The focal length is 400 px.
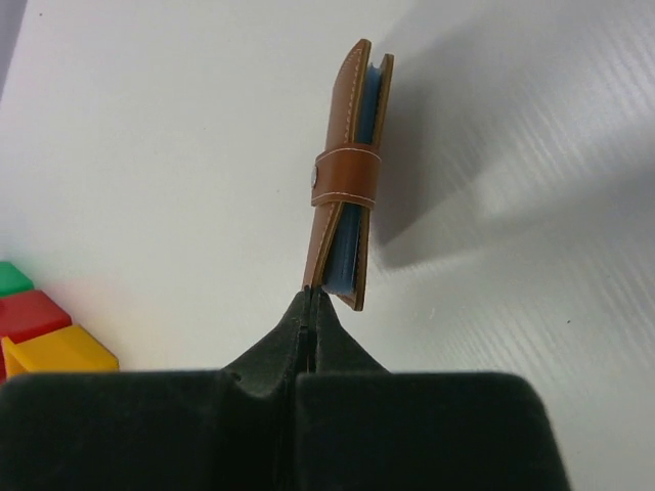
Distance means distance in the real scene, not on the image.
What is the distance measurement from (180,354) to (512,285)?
0.318m

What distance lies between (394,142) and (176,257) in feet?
0.771

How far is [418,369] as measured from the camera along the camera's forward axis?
23.6cm

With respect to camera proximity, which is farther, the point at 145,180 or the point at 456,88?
the point at 145,180

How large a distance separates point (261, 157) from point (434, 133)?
123 millimetres

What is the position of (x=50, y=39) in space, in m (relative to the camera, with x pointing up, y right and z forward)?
(0.219, -0.294, 0.417)

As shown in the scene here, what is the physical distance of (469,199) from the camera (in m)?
0.199

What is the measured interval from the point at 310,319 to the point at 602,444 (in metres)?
0.168

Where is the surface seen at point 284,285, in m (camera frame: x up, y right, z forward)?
(-0.027, -0.033, 0.287)

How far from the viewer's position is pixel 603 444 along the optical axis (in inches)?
7.30

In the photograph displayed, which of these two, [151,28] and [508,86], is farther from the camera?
[151,28]

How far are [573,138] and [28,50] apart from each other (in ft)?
1.835

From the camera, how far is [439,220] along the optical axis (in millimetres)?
210

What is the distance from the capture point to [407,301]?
0.757 ft

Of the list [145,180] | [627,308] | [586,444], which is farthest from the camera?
[145,180]

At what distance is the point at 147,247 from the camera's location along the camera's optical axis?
386 mm

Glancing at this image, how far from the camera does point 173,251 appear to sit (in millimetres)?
361

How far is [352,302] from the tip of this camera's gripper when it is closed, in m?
0.019

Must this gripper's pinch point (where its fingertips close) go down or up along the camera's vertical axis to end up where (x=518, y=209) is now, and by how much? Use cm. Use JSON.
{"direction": "up", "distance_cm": 3.8}

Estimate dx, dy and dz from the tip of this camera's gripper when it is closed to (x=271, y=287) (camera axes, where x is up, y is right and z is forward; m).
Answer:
(-0.010, -0.037, 0.146)

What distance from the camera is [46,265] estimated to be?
555mm

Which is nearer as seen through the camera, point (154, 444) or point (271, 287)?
point (154, 444)

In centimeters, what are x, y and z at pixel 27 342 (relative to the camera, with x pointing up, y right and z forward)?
(-11.0, -35.4, 46.3)

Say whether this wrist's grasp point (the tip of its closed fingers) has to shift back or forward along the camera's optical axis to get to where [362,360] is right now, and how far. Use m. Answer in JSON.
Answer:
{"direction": "back", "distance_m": 0.065}

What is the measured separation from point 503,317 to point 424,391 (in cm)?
18.6

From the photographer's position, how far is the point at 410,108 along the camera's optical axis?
0.207 m

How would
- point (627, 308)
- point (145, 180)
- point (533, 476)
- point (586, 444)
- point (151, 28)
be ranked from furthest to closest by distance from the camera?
point (145, 180), point (151, 28), point (586, 444), point (627, 308), point (533, 476)
